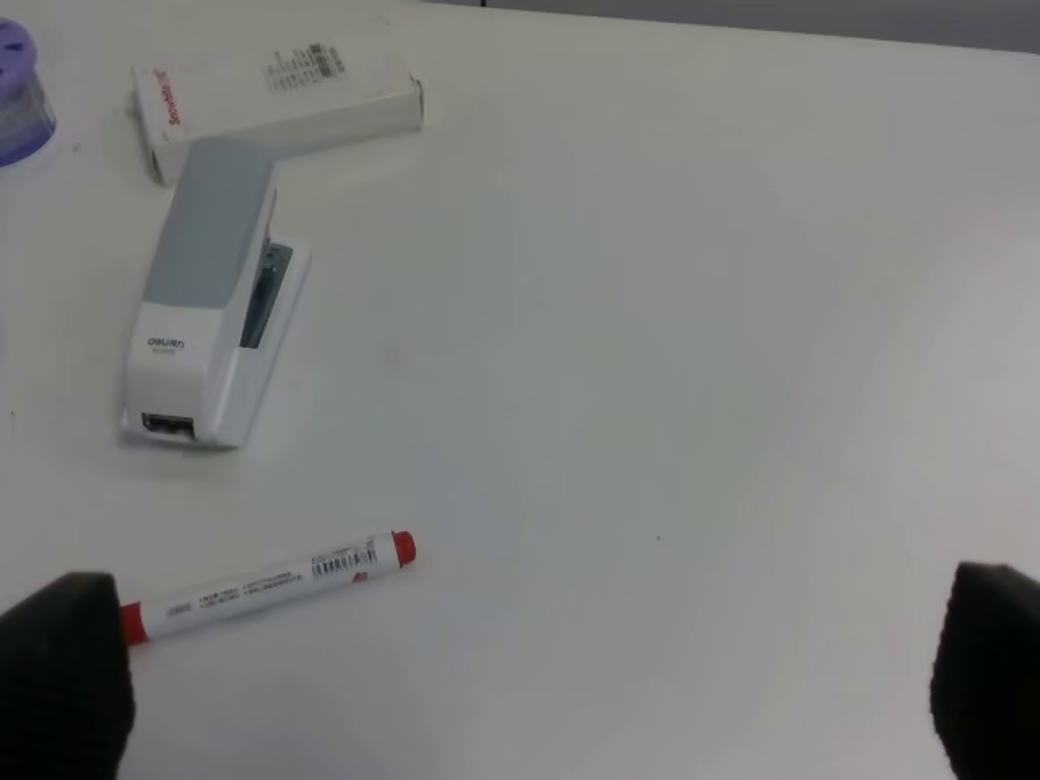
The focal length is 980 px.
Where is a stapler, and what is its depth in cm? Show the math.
Position in the image: (221, 288)
Edges: (176, 441), (264, 150)
Size in the image = sqrt((264 - 176)**2 + (441 - 150)**2) = 304 px
Real size ~ 13.8 cm
Distance from the camera = focal length * real size / size in the image = 980 * 13.8 / 304 = 44.5 cm
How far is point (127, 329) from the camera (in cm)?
49.4
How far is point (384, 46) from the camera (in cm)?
58.2
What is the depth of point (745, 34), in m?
0.65
